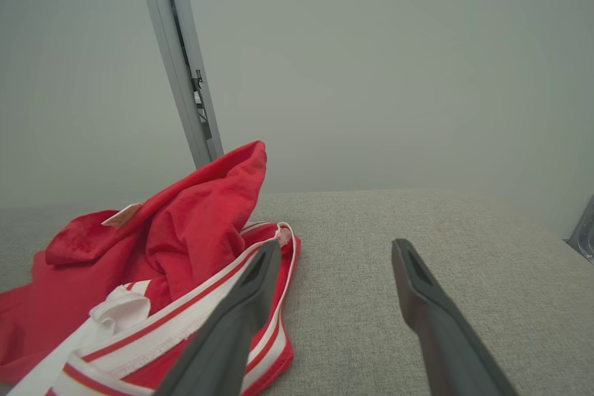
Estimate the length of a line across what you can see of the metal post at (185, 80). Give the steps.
Physical span ≈ 7.6 cm
Edge pixels: (170, 84), (207, 75)
Span in pixels = √((207 - 170)² + (84 - 75)²) = 38 px
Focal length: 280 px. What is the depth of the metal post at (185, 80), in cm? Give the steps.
Depth = focal length × physical span / span in pixels = 280 × 7.6 / 38 = 56.0 cm
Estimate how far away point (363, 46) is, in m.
0.522
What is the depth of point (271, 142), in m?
0.618
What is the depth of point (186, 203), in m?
0.212
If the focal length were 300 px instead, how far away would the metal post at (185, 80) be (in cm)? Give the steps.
Depth = focal length × physical span / span in pixels = 300 × 7.6 / 38 = 60.0 cm
